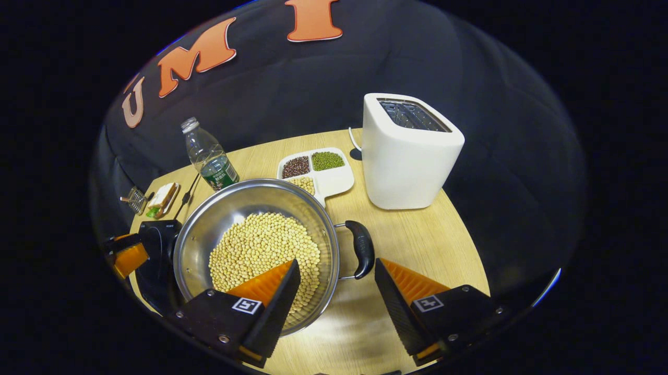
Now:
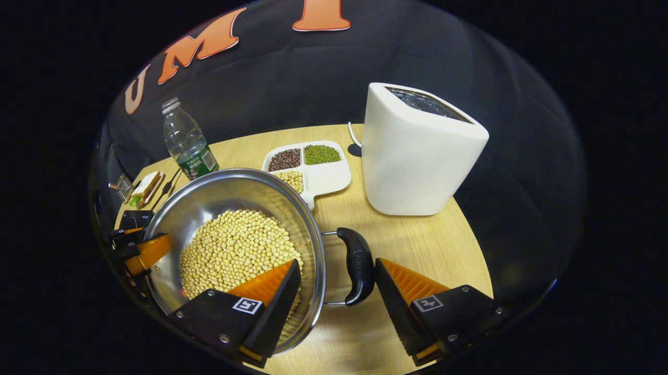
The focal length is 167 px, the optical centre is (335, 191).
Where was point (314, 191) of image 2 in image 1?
[324, 193]
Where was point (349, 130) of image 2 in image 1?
[350, 135]
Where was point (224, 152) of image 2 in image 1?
[237, 162]
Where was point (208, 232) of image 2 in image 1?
[235, 234]
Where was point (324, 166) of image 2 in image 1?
[331, 171]
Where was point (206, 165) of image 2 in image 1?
[229, 177]
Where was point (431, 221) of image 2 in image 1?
[424, 213]
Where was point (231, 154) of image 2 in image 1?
[245, 163]
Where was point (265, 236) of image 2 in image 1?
[287, 233]
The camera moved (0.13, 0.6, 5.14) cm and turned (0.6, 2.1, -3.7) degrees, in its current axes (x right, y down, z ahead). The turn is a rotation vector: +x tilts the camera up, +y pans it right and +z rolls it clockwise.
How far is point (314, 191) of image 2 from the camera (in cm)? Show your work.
In image 1: (324, 193)
Lens distortion: small
Corrected for the turn = (324, 193) rotated by (-0.6, -2.1, 3.7) degrees = (318, 194)
Shift in x = 318 − 314 = 4 px, too small to triangulate
Estimated depth ≈ 25.0 cm
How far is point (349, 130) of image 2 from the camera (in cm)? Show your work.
In image 1: (350, 135)
Lens distortion: too large to triangulate
Estimated depth ≈ 41.6 cm
